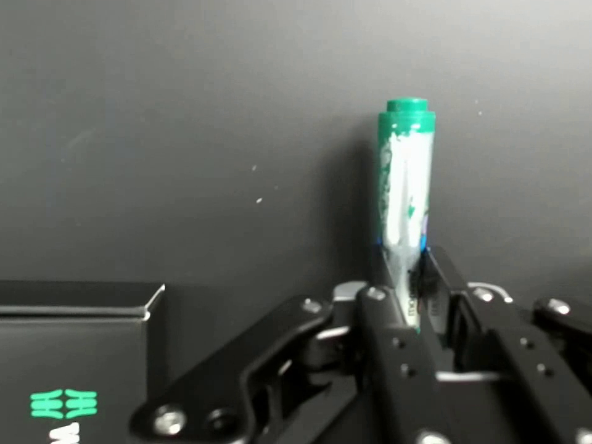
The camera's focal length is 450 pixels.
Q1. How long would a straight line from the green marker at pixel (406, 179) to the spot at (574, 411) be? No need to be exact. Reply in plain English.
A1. The distance from the green marker at pixel (406, 179) to the spot at (574, 411) is 9 cm.

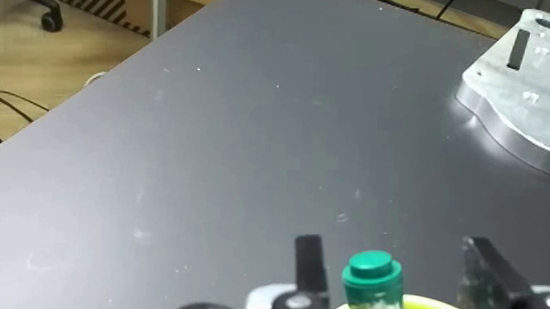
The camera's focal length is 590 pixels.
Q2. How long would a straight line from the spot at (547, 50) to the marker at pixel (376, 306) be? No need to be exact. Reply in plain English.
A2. The distance from the spot at (547, 50) to the marker at pixel (376, 306) is 52 cm.

